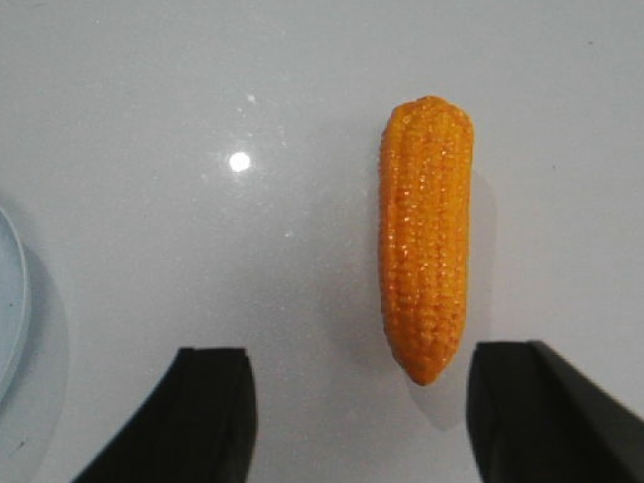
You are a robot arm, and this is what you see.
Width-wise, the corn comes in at 39mm.
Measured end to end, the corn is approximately 132mm.
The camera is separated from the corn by 282mm.
